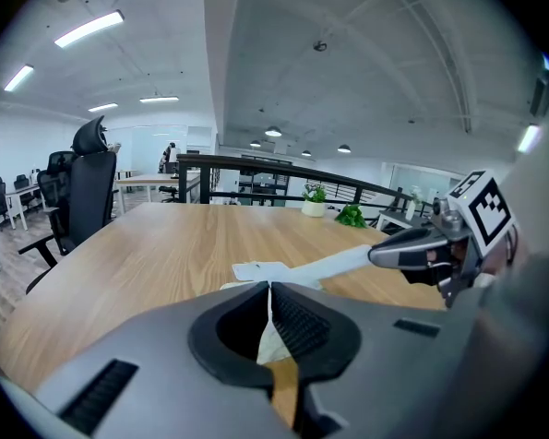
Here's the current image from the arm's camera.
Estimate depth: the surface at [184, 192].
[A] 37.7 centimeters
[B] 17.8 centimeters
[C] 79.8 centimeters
C
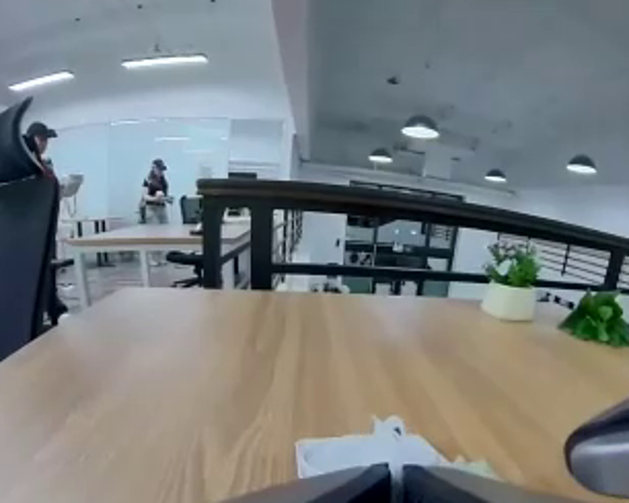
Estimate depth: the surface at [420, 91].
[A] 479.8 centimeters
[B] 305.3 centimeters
A
